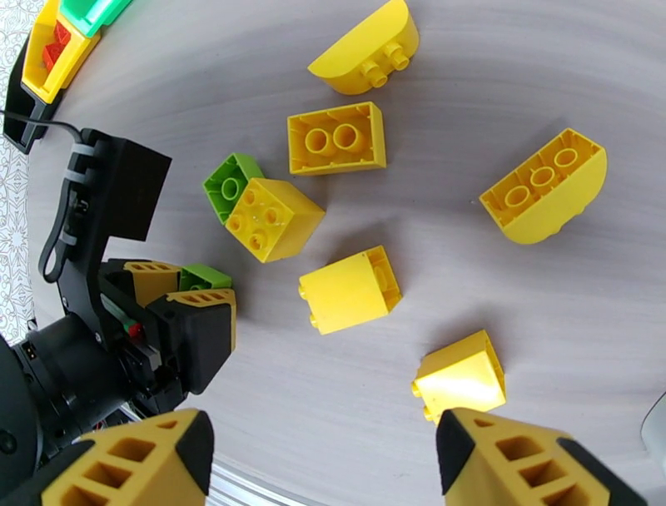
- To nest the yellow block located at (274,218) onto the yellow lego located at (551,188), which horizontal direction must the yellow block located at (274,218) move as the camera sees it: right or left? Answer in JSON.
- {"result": "right"}
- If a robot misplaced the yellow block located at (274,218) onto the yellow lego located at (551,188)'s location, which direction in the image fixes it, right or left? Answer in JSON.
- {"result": "left"}
